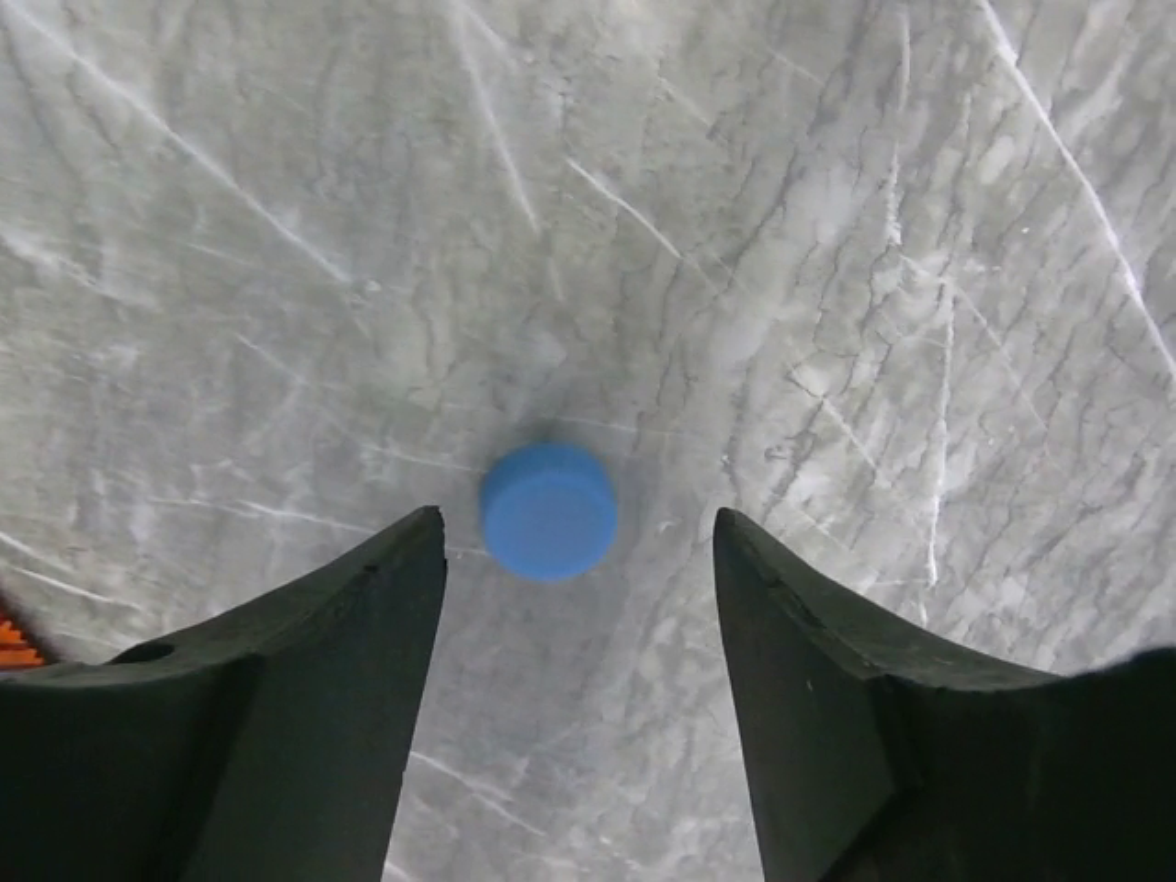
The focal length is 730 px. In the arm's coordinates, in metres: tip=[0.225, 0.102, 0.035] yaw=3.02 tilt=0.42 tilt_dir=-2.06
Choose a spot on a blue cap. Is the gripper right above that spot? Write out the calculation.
Blue cap: at (548, 504)
Spot straight below the gripper: (567, 483)
Gap right in the picture: about -0.004 m
Gap up in the picture: about -0.006 m
Picture right, in the arm's axes = (cos(yaw), sin(yaw)) = (cos(3.02), sin(3.02)) = (-0.993, 0.121)
Picture up, in the arm's axes = (-sin(yaw), cos(yaw)) = (-0.121, -0.993)
Move = gap right * picture right + gap up * picture up = -0.004 * (-0.993, 0.121) + (-0.006) * (-0.121, -0.993) = (0.005, 0.005) m
Target = tip + move = (0.225, 0.102) + (0.005, 0.005) = (0.230, 0.107) m
Distance to move = sqrt(0.005^2 + 0.005^2) = 0.007 m
Lined up (within 0.02 m)? 0.007 < 0.02, so yes
